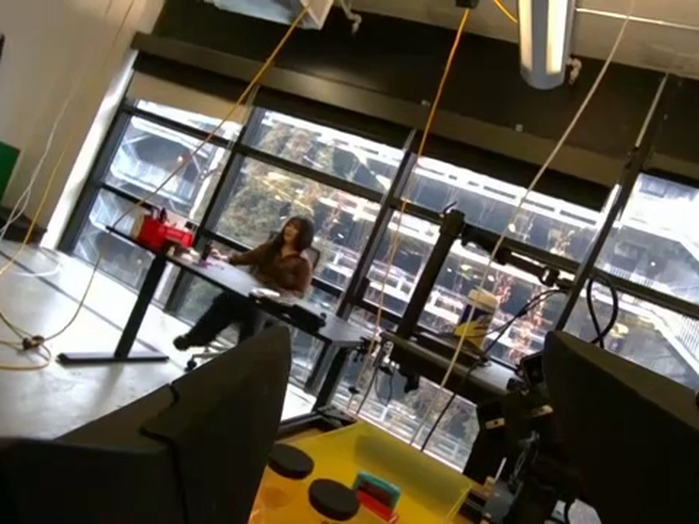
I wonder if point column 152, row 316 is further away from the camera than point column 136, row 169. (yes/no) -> no
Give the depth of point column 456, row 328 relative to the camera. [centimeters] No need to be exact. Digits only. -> 155
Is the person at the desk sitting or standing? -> Sitting
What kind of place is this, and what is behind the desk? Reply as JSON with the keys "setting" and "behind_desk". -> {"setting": "indoor workspace", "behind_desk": "large windows"}
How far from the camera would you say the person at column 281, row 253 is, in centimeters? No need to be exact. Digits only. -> 329
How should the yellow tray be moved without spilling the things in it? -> Keep it level and move slowly
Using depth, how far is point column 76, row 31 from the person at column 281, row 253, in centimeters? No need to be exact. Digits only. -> 325
